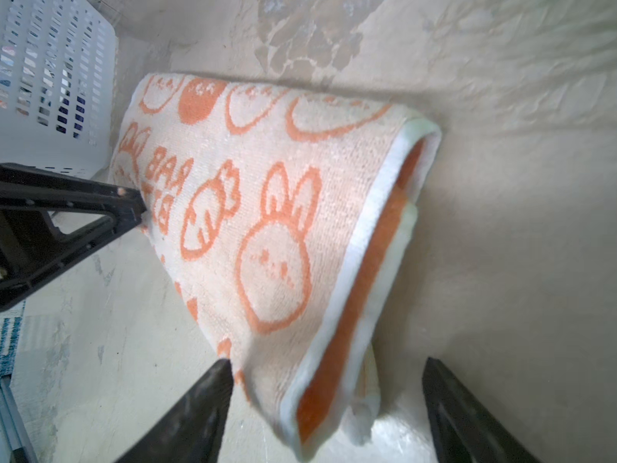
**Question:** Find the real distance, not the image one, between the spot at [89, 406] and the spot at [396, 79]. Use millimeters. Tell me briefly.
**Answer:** Around 395mm, point to point.

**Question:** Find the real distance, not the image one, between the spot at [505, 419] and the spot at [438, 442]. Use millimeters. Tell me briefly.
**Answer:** Around 25mm, point to point.

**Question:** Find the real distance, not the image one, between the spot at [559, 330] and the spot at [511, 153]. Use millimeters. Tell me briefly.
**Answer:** Around 58mm, point to point.

